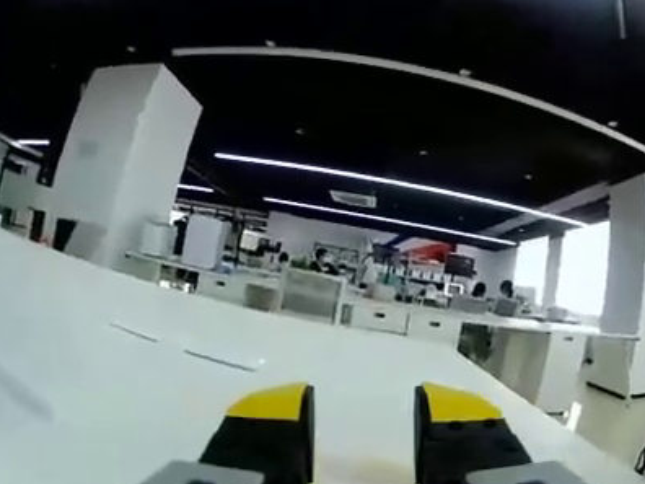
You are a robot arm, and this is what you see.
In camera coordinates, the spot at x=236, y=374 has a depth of 1.5 feet.
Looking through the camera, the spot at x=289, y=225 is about 15.9 feet away.
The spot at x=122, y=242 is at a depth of 9.4 feet.
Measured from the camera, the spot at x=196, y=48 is 8.8 feet away.
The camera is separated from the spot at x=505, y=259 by 14.6 feet.
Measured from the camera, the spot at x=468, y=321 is 7.7 feet away.
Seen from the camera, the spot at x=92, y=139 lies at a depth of 9.2 feet.
